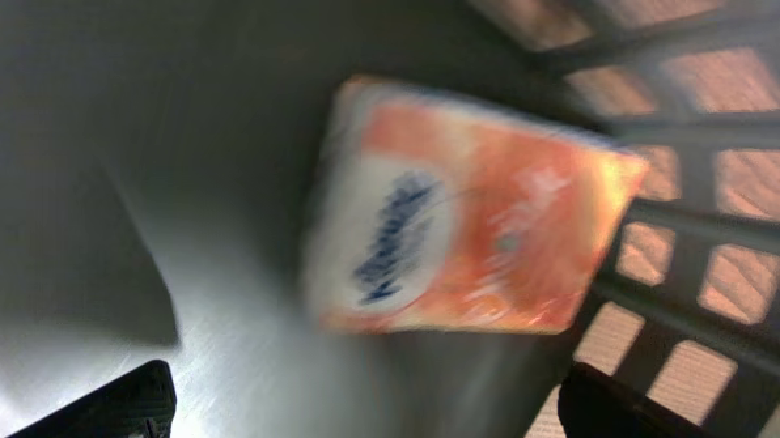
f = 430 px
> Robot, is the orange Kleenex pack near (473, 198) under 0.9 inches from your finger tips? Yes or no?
No.
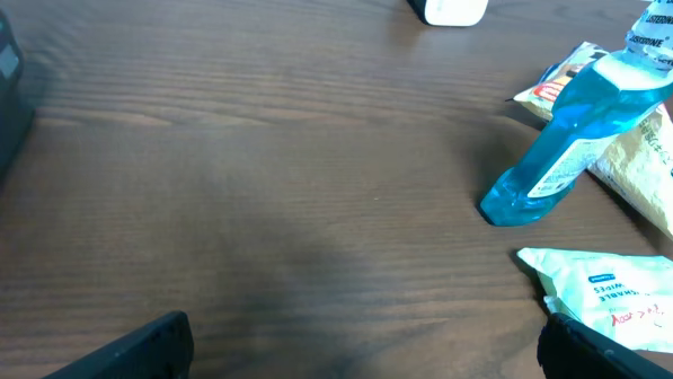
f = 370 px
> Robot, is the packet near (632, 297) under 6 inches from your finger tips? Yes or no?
No.
